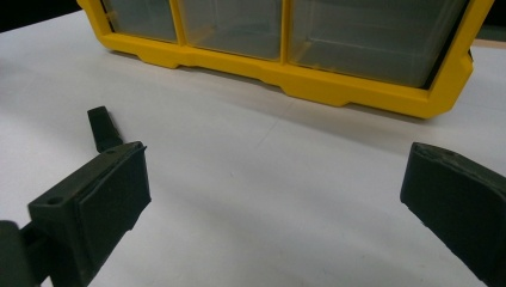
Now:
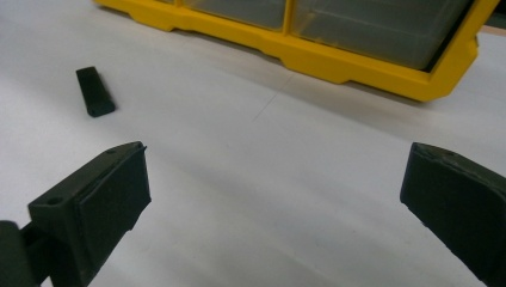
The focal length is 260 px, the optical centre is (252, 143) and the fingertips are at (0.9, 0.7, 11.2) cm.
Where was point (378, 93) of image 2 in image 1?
[380, 113]
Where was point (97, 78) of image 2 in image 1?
[107, 116]
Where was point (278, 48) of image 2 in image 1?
[277, 77]
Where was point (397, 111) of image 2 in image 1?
[401, 130]
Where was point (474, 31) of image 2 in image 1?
[466, 47]
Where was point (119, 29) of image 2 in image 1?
[129, 70]
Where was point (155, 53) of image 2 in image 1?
[161, 89]
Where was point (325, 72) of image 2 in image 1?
[325, 96]
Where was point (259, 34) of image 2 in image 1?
[258, 65]
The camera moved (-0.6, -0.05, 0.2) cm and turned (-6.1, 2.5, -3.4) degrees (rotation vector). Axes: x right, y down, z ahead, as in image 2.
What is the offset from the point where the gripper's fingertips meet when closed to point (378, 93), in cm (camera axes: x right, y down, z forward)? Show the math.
In image 1: (380, 113)
Lens distortion: small
Corrected for the turn = (380, 113) rotated by (6.1, -2.5, 3.4) degrees = (371, 93)
Disparity in x = 371 - 378 = -7 px, too small to triangulate
Depth ≈ 21.6 cm
Right of the camera = (x - centre x) × depth / focal length = (378 - 252) × 21.6 / 260 = 10.5 cm
Down from the camera = (y - centre y) × depth / focal length = (93 - 143) × 21.6 / 260 = -4.2 cm
Offset = (right, down, depth) - fingertips = (10.5, -4.2, 21.6) - (0.9, 0.7, 11.2) = (9.6, -4.9, 10.4) cm
Between the fingers? no
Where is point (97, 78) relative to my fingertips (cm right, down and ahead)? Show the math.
In image 1: (107, 116)
Lens distortion: small
Corrected for the turn = (107, 116) rotated by (6.1, -2.5, 3.4) degrees = (92, 77)
Disparity in x = 92 - 97 = -5 px, too small to triangulate
Depth ≈ 20.6 cm
Right of the camera = (x - centre x) × depth / focal length = (97 - 252) × 20.6 / 260 = -12.3 cm
Down from the camera = (y - centre y) × depth / focal length = (78 - 143) × 20.6 / 260 = -5.2 cm
Offset = (right, down, depth) - fingertips = (-12.3, -5.2, 20.6) - (0.9, 0.7, 11.2) = (-13.2, -5.9, 9.4) cm
Between the fingers? no
